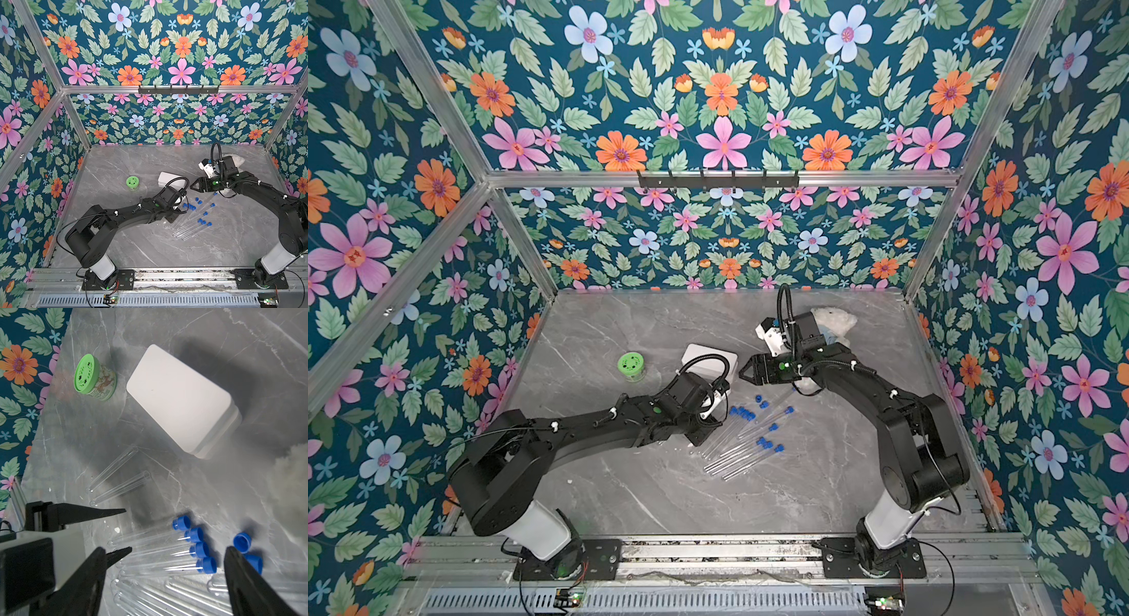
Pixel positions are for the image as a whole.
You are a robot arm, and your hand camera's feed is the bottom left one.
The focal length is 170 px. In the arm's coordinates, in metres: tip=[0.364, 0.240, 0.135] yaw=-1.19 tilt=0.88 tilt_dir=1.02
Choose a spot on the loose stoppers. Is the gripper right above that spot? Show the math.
Loose stoppers: at (242, 542)
Going straight down, the gripper lands at: (225, 527)
Gap right in the picture ≈ 0.018 m
Gap up in the picture ≈ -0.011 m
Picture right, in the arm's axes = (cos(yaw), sin(yaw)) = (cos(-1.19), sin(-1.19)) = (0.372, -0.928)
Picture up, in the arm's axes = (-sin(yaw), cos(yaw)) = (0.928, 0.372)
Move = gap right * picture right + gap up * picture up = 0.018 * (0.372, -0.928) + (-0.011) * (0.928, 0.372) = (-0.004, -0.021) m
Goal = tip + move = (0.364, 0.240) + (-0.004, -0.021) = (0.360, 0.219) m
Length of the move = sqrt((-0.004)^2 + (-0.021)^2) = 0.021 m
Lined up (within 0.02 m)? 0.021 >= 0.02, so no
